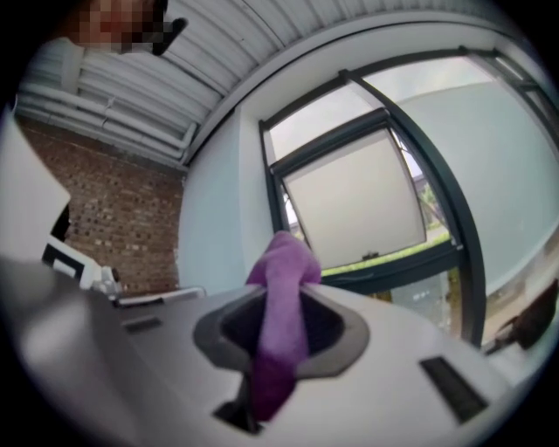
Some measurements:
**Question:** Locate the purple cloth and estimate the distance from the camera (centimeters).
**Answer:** (283, 257), 10.7 cm

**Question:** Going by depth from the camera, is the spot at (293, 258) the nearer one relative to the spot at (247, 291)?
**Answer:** No.

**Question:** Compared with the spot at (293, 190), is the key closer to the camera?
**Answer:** I'd need a view that shows the key, and this one doesn't.

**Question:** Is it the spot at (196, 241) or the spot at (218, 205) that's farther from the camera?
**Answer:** The spot at (196, 241).

